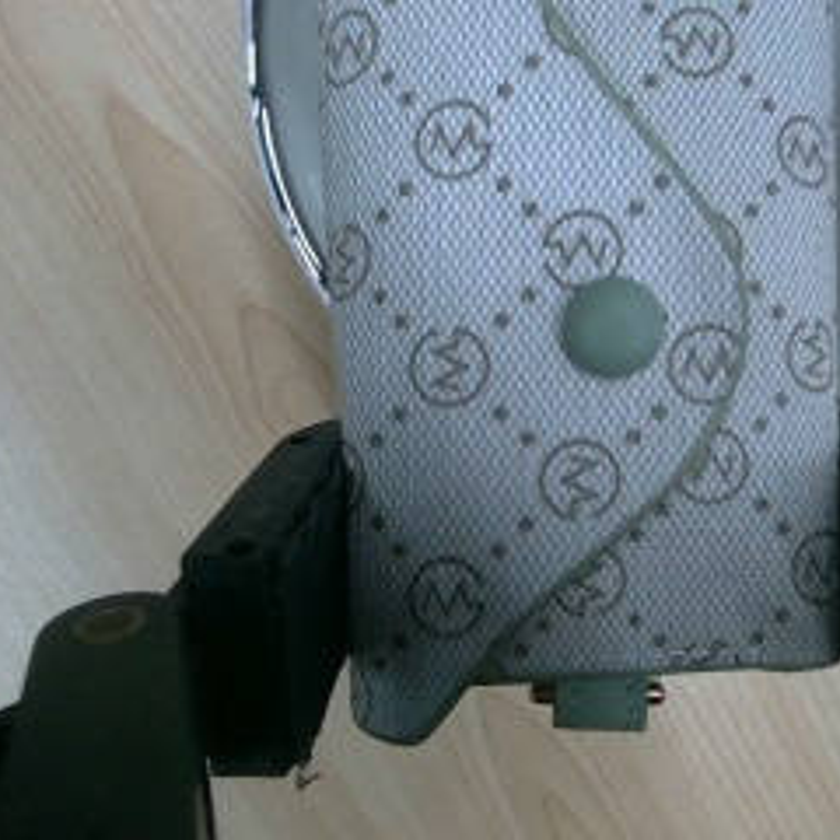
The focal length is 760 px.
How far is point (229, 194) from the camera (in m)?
0.19
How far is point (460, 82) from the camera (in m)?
0.08
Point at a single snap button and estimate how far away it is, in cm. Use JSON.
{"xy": [582, 351], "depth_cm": 8.2}
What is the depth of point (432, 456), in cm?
8.3
